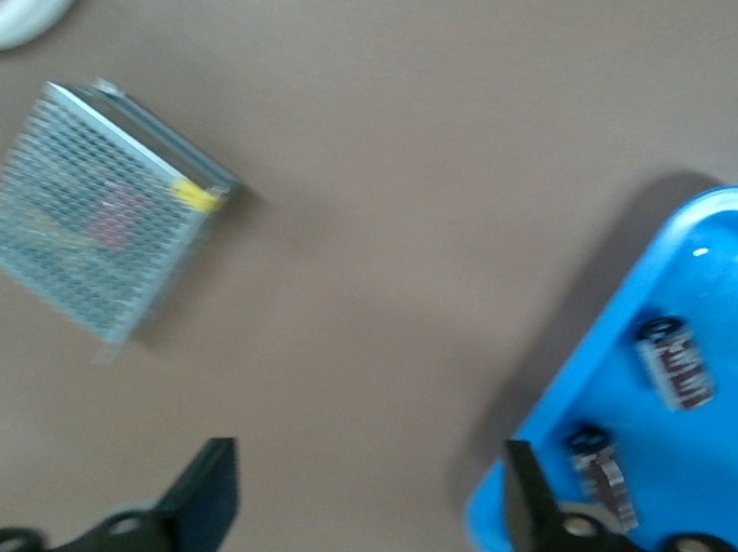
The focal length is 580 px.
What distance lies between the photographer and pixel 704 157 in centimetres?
30.2

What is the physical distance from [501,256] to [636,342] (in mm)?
94

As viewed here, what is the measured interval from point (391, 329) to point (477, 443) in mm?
94

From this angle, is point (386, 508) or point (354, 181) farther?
point (386, 508)

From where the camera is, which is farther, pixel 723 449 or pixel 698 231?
pixel 723 449

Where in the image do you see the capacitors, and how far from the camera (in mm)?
(679,361), 302 mm

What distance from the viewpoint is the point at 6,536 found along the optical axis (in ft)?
0.357

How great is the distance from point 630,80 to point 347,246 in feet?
0.597

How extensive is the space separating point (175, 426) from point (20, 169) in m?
0.184

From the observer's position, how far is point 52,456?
1.349 feet

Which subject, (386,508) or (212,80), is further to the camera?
(386,508)

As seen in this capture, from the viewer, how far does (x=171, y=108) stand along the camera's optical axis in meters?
0.335

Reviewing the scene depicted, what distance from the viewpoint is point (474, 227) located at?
329 mm

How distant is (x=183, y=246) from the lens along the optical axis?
0.317m

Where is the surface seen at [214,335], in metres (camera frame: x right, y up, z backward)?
(-0.097, -0.037, -0.370)

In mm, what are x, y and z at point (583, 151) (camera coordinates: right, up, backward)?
(119, 69, -310)

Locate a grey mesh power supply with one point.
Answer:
[92, 233]

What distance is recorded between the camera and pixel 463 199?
32.6cm

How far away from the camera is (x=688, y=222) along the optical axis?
28.2cm
